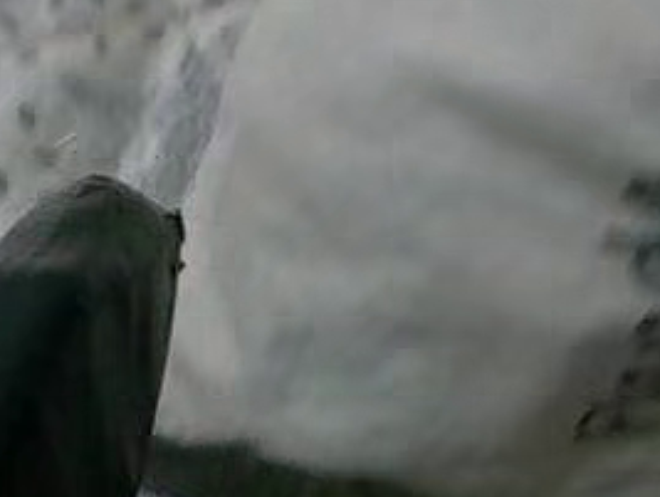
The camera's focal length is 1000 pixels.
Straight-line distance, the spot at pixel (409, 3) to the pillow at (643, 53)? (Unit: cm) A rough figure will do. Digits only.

7

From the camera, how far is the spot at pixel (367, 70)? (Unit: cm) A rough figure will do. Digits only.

27

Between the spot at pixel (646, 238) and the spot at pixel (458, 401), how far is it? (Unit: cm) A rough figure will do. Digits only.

7

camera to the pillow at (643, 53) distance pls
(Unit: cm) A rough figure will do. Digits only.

24

